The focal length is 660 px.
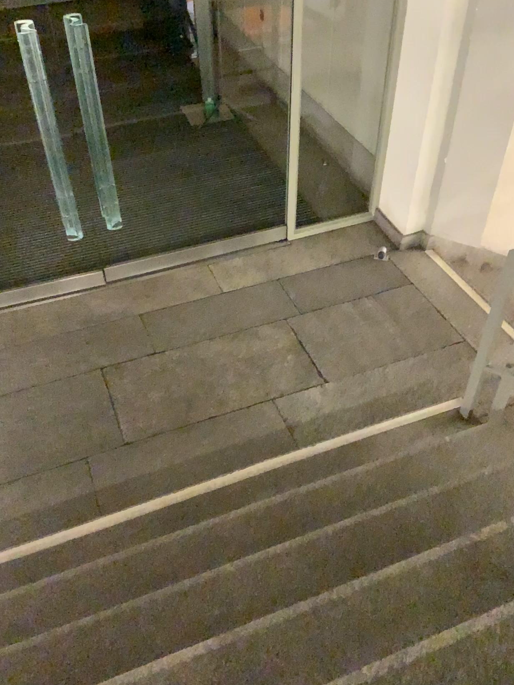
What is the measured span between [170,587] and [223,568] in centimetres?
19

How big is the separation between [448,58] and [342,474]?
2.32 metres

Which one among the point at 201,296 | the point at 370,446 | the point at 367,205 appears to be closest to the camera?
the point at 370,446

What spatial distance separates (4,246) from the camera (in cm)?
443

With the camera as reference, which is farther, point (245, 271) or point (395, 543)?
point (245, 271)

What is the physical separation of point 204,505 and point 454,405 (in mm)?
1306

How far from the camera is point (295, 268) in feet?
14.0

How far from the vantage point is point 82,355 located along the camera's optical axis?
370cm

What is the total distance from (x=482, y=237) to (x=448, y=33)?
159 centimetres

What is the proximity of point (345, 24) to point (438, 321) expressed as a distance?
2322 mm

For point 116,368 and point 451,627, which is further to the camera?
point 116,368

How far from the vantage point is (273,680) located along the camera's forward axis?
183cm

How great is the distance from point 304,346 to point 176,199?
1.82 m

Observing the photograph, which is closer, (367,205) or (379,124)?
(379,124)

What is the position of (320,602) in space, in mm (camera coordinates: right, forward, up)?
(192, 2033, -791)

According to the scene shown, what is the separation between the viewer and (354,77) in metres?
4.69

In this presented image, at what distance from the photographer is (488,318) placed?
9.13 feet

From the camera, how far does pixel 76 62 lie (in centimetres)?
329

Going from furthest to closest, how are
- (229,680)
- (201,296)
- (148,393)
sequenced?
(201,296), (148,393), (229,680)

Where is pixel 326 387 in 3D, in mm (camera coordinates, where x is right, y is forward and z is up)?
(366, 3499, -235)

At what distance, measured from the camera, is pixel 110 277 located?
417cm

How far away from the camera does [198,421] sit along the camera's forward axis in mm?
3362

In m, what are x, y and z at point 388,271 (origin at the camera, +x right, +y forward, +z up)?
(0.85, 4.24, 0.46)
